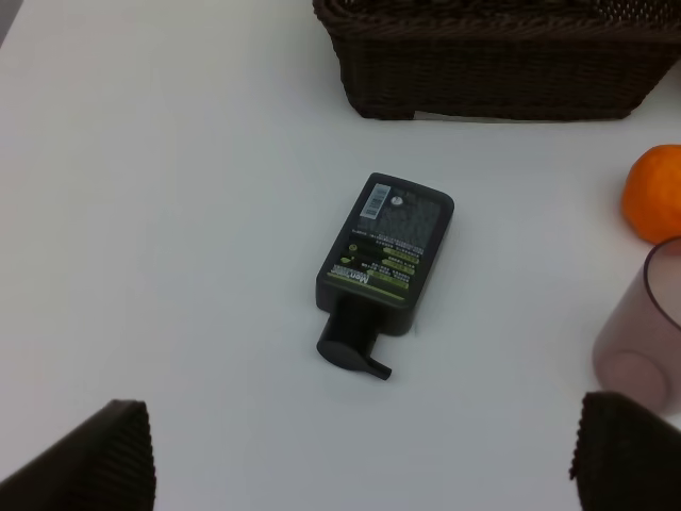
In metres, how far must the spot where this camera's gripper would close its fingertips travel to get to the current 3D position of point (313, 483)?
0.265

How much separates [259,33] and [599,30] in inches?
11.82

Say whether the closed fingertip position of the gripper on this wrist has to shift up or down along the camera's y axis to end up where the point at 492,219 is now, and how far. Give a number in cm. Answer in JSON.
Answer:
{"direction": "up", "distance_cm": 6.0}

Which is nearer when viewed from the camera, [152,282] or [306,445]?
[306,445]

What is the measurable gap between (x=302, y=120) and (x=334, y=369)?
0.226 metres

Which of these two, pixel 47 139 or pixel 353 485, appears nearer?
pixel 353 485

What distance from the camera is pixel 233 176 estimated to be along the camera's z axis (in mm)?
498

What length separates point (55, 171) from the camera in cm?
49.4

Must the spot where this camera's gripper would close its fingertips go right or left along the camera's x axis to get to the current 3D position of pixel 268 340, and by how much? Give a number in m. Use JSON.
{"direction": "left", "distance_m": 0.054}

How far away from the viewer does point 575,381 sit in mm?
408

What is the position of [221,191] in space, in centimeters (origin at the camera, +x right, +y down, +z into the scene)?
(-9.4, -5.2, 48.8)

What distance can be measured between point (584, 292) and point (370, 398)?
168 mm

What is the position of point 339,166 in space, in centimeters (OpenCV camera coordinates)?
(-0.5, -7.3, 50.9)

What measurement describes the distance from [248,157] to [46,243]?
0.522 feet

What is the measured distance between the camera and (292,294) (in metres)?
0.439

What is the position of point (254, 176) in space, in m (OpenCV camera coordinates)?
(-0.071, -0.064, 0.499)

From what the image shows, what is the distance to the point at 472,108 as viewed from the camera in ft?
1.729

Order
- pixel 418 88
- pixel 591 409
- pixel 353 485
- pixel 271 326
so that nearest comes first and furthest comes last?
pixel 591 409 < pixel 353 485 < pixel 271 326 < pixel 418 88

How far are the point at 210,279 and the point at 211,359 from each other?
0.060 m

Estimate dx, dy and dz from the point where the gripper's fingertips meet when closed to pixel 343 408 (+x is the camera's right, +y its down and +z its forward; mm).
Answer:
(-5, 61, 270)

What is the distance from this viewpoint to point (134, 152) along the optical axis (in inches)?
20.04

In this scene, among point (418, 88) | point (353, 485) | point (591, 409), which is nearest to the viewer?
point (591, 409)

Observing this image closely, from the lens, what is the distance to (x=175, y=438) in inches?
15.08

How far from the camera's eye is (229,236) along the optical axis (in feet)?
1.523

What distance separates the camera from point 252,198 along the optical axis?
48.5 centimetres

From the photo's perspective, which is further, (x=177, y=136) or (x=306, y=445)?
(x=177, y=136)
